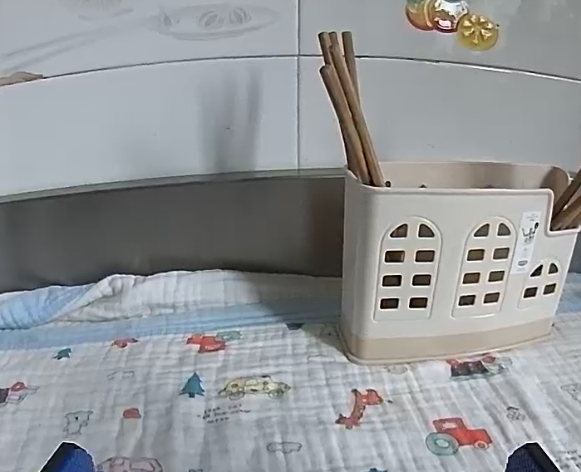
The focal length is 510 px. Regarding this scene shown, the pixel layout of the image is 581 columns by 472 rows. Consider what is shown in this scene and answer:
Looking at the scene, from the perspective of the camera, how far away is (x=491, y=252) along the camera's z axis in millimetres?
356

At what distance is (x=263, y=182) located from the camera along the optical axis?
0.46 metres

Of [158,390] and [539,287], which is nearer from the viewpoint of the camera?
[158,390]

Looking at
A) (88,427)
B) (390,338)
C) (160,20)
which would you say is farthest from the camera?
(160,20)

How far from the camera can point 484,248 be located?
353mm

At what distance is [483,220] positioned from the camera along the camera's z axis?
0.34 m

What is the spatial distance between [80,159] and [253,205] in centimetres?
16.9

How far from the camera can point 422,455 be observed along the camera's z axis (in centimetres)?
29.1

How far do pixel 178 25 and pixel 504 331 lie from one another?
14.99 inches

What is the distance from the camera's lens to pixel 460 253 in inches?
13.88

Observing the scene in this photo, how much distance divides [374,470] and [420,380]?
99mm

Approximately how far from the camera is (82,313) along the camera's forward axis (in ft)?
1.44

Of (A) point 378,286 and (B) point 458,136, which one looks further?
(B) point 458,136

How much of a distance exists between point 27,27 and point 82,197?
0.560ft

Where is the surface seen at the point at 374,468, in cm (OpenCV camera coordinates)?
(5.1, 13.8, 28.1)

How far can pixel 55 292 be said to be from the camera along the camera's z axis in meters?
0.44

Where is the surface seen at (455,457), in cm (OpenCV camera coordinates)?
(10.4, 13.7, 28.7)

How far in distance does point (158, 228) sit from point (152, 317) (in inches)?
3.17

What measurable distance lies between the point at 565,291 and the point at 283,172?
0.32m

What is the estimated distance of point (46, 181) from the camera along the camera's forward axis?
0.45m

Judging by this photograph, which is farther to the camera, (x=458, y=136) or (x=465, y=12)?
(x=458, y=136)

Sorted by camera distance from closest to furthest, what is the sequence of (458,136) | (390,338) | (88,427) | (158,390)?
(88,427)
(158,390)
(390,338)
(458,136)

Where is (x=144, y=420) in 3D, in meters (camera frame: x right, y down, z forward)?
(-0.100, 0.123, 0.321)
